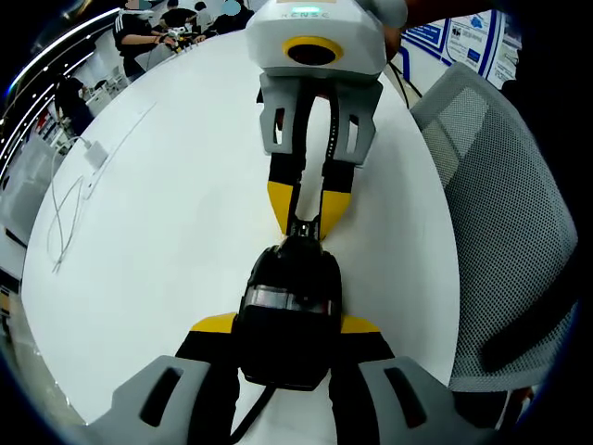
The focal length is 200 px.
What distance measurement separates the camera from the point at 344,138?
0.409ft

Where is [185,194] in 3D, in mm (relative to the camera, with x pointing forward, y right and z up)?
(200, -122, 36)

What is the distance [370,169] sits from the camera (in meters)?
0.209

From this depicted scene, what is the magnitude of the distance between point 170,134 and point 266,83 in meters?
0.235

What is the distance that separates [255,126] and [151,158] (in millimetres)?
171

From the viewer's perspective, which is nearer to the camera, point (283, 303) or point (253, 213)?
point (283, 303)

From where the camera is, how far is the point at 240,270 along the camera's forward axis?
0.534 ft

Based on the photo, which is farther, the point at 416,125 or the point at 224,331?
the point at 416,125

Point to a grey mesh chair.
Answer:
[500,213]

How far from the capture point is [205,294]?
0.153m

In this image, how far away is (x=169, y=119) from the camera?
284 mm

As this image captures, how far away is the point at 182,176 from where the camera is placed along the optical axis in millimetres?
212

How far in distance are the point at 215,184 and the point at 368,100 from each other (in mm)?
172

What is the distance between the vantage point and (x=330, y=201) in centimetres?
14.6

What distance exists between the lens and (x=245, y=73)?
0.352 metres

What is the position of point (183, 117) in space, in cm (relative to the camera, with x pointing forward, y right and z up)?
(27.8, -19.7, 19.7)

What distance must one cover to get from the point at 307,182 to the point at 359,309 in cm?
13.4

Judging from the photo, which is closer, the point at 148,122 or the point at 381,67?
the point at 381,67
